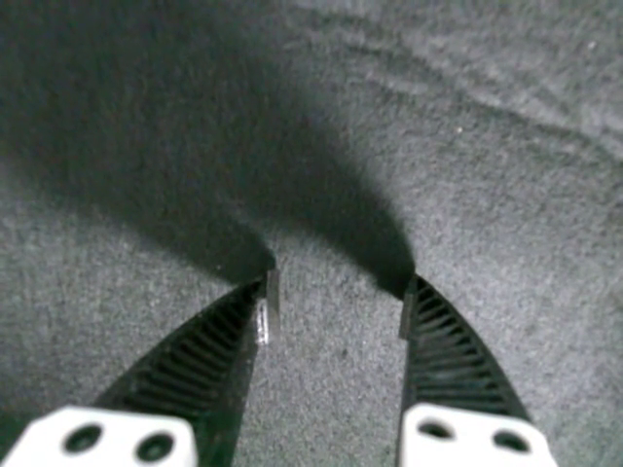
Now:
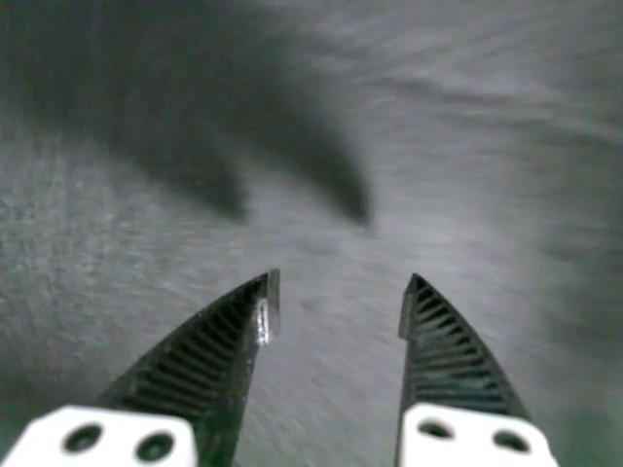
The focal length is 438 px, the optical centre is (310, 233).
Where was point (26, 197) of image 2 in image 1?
[30, 218]
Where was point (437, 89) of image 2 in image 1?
[517, 121]
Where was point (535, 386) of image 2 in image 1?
[587, 451]
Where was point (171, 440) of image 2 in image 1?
on the gripper
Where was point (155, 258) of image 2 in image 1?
[174, 294]
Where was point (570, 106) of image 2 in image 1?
out of view
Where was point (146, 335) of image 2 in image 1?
hidden
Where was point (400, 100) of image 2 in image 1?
[474, 130]
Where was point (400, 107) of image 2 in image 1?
[473, 138]
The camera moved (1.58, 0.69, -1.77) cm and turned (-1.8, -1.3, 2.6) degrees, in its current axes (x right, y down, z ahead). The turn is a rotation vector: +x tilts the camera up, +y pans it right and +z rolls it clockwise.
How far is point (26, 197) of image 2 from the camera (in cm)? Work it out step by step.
Same point in image 1: (30, 218)
Lens distortion: small
Without the rotation = (30, 218) rotated by (1.8, 1.3, -2.6) degrees = (43, 217)
Shift in y = 217 − 197 = 20 px
Pixels from centre = 217 − 233 = -16 px
Depth = (focal length × move down − pixels from centre × move ahead) / shift = (438 × 0.69 − (-16) × (-1.77)) / 20 = (302.22 − 28.32) / 20 = 273.9 / 20 = 13.7 cm
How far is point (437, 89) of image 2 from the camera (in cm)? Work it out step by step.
Same point in image 1: (517, 121)
Lens distortion: small
Without the rotation = (517, 121) rotated by (1.8, 1.3, -2.6) degrees = (525, 95)
Shift in x = 525 − 437 = 88 px
Pixels from centre = 525 − 310 = 215 px
Depth = (focal length × move right − pixels from centre × move ahead) / shift = (438 × 1.58 − 215 × (-1.77)) / 88 = (692.04 − (-380.55)) / 88 = 1072.59 / 88 = 12.2 cm
